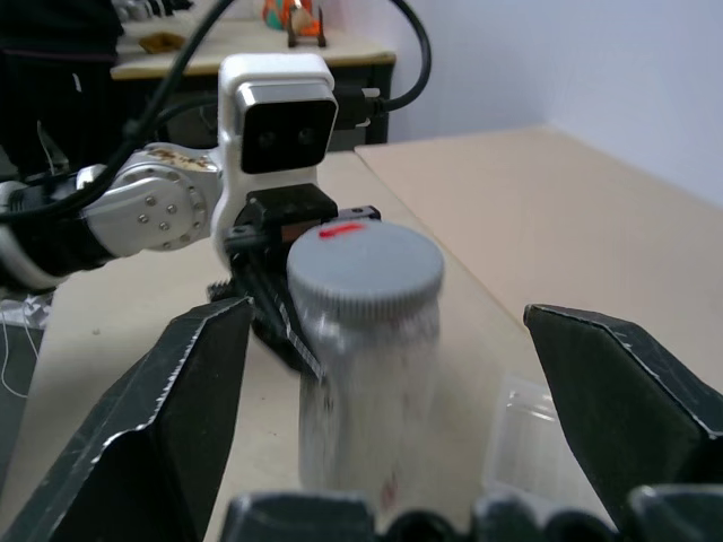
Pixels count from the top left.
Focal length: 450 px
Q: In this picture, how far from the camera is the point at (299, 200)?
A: ~20.5 cm.
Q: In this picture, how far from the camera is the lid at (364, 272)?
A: ~13.2 cm.
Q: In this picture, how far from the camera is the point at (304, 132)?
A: ~19.5 cm.
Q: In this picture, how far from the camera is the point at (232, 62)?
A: ~18.3 cm.
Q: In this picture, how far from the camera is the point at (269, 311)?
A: ~16.8 cm.
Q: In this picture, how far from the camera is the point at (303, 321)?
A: ~14.0 cm.
